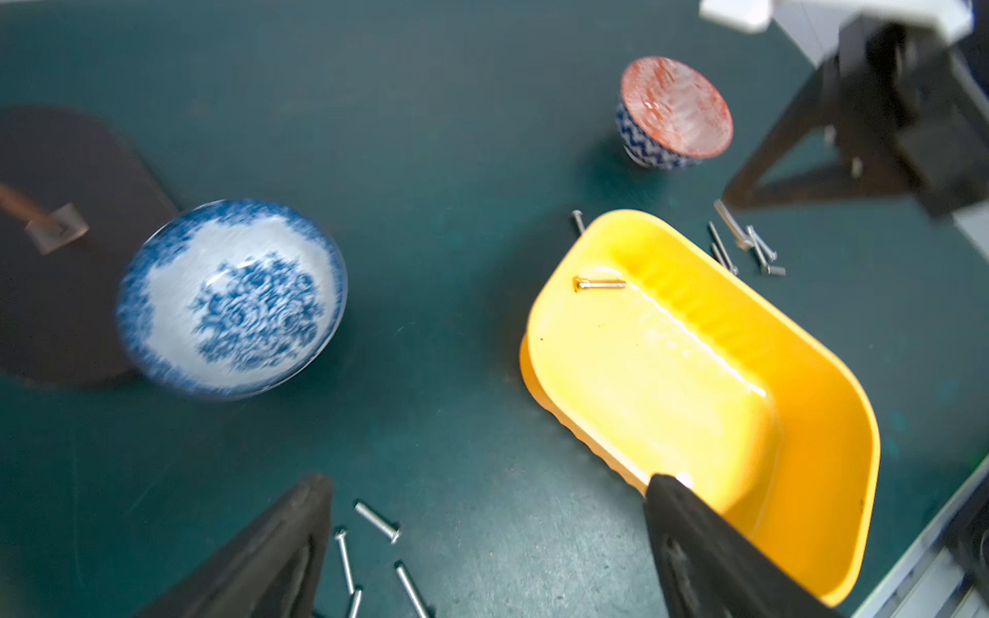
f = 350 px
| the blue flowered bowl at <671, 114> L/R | right |
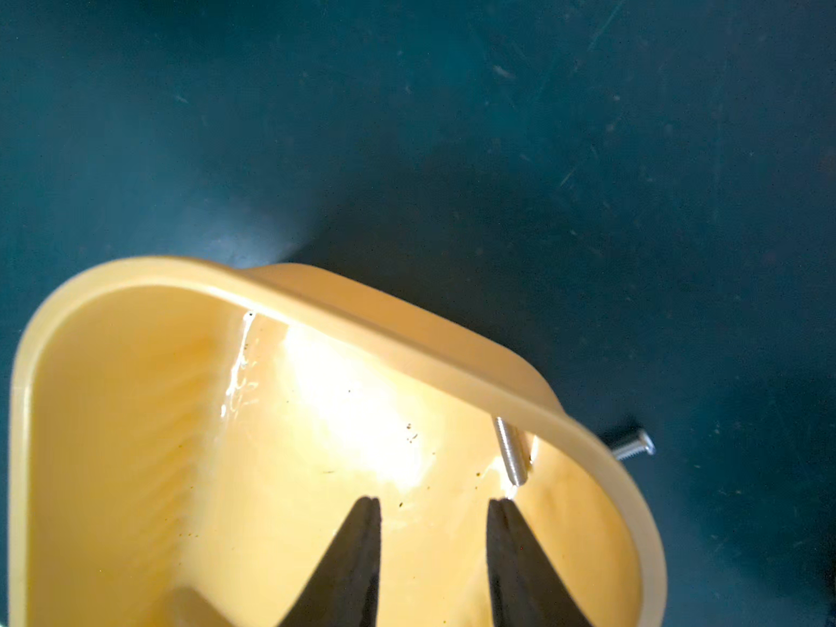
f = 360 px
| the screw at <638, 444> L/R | right |
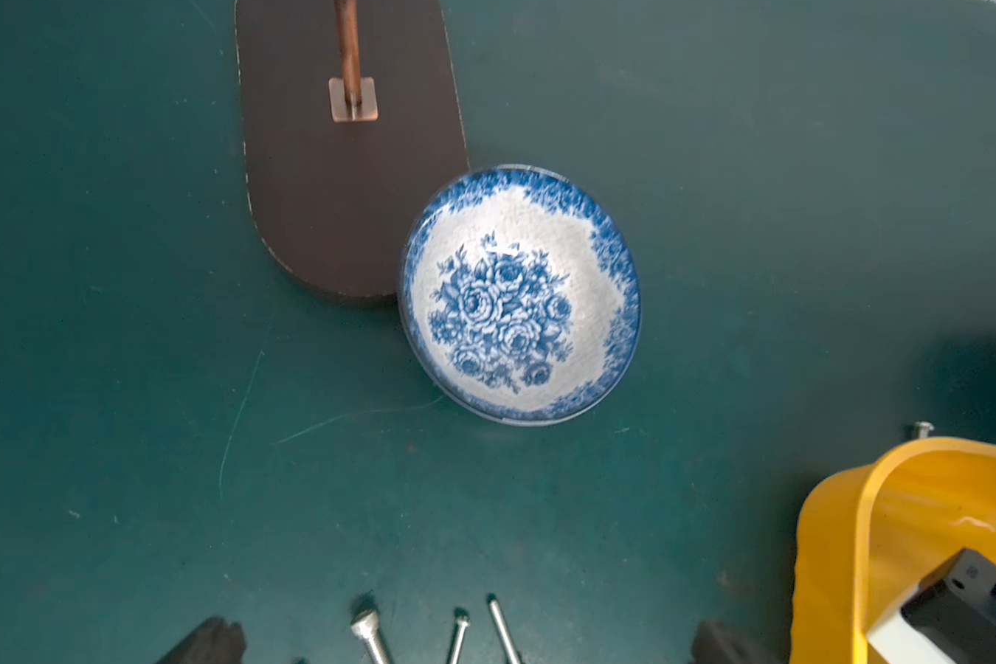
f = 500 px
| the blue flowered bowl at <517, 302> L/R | right |
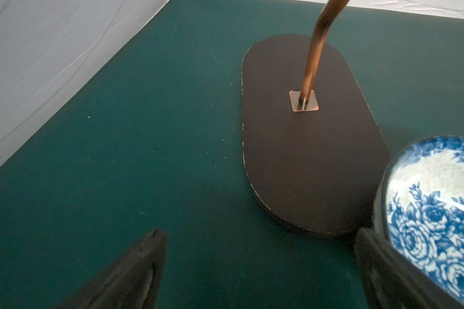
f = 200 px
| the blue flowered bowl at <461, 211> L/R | right |
